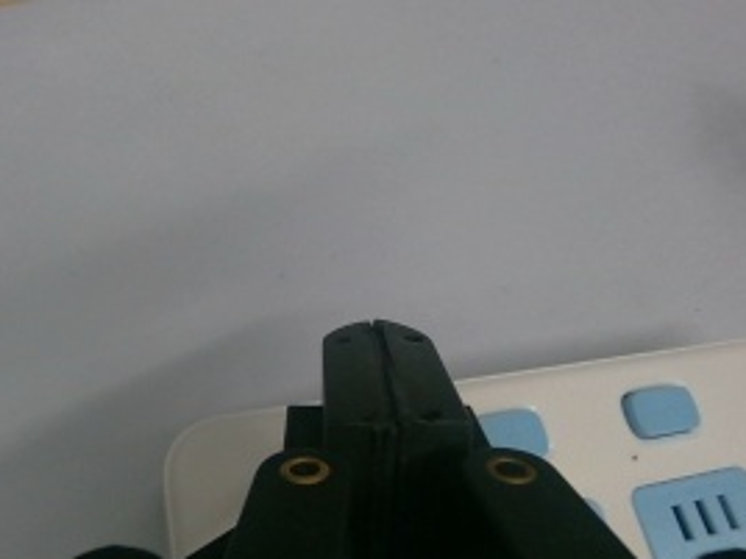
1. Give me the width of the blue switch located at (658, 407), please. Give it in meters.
0.011 m
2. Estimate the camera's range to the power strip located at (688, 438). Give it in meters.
0.143 m
